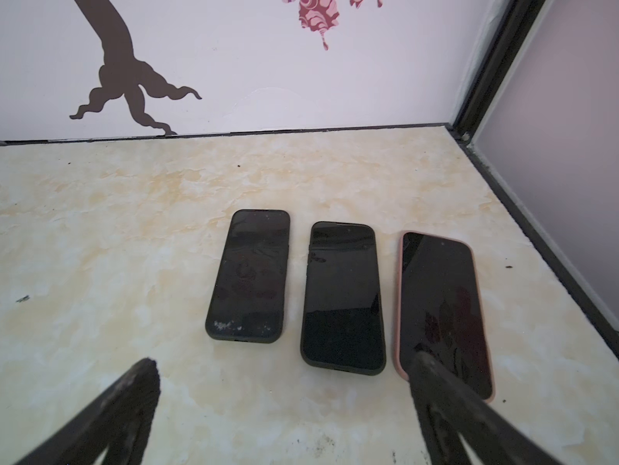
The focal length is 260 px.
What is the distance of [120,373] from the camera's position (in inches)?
8.66

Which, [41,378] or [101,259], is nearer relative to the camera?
[41,378]

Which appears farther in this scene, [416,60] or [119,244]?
[416,60]

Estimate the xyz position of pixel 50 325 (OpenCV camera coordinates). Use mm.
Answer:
(-261, 88, 239)

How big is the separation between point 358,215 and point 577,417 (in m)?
0.237

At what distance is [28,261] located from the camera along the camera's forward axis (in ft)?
0.917

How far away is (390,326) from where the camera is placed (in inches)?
10.28

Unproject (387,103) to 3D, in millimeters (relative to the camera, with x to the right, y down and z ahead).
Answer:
(139, -221, 483)

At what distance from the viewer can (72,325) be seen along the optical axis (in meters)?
0.240

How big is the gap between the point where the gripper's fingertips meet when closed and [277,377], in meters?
0.151

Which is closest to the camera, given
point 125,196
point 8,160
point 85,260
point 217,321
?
point 217,321

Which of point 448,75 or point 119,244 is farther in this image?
point 448,75

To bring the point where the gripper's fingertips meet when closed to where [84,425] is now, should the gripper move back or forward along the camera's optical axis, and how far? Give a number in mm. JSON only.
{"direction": "back", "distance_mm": 35}

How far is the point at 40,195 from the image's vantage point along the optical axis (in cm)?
34.5

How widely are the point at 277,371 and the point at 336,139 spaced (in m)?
0.347

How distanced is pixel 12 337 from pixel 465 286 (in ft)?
1.475

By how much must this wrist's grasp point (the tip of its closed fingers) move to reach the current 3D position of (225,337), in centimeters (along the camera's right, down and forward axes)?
(-6.8, 4.5, 14.4)

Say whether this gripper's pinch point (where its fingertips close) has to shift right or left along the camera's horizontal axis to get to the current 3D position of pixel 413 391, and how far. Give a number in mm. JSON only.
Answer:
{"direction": "right", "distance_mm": 49}

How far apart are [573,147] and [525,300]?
0.197 meters

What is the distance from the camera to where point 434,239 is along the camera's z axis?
311 mm

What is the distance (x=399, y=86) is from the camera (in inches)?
18.43

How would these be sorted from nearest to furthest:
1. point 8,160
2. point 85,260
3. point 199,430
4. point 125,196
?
point 199,430
point 85,260
point 125,196
point 8,160

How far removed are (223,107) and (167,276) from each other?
0.319m

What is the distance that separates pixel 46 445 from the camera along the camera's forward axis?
0.184ft

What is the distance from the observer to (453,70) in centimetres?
46.0

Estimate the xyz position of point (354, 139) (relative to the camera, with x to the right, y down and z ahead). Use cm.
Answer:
(7.4, -14.9, 44.7)

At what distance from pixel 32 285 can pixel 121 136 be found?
321 millimetres
